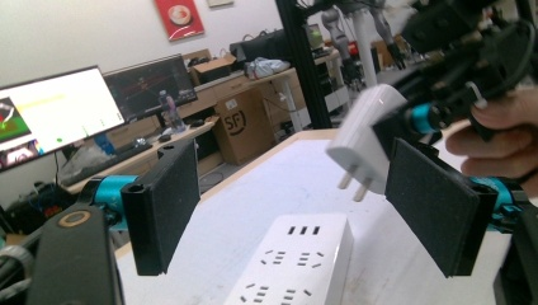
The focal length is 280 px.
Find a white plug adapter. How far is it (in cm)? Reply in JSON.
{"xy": [355, 150], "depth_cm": 14.7}
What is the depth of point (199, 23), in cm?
334.9
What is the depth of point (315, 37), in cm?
301.1
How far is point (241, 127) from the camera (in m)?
2.736
